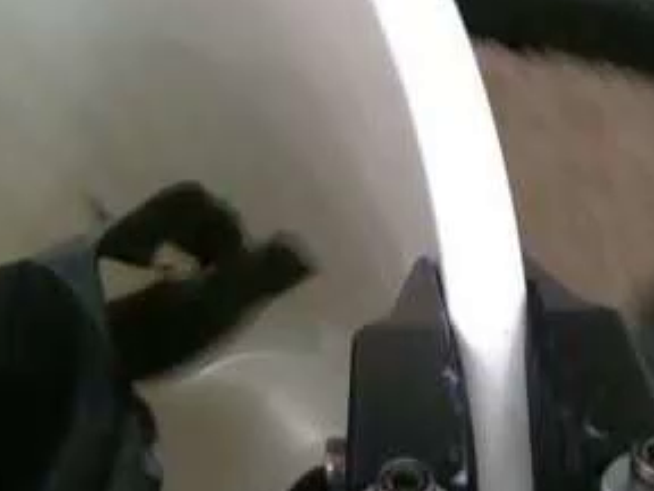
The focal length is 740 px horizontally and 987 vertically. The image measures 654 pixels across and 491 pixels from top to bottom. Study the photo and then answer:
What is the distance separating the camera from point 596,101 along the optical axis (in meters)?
0.41

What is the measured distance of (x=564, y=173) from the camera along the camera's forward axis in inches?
15.84

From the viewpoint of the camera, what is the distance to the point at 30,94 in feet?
0.70

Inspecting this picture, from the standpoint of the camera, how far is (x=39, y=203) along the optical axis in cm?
23.2

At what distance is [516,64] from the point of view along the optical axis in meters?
0.43

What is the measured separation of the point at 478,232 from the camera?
0.12m

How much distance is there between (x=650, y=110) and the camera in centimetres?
40.3

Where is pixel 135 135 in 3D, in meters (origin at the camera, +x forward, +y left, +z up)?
(0.224, 0.056, 0.024)

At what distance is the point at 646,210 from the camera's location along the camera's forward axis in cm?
38.8

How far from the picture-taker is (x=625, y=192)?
39.3 cm

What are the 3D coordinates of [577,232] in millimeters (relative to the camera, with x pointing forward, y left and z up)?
(390, -137, 5)
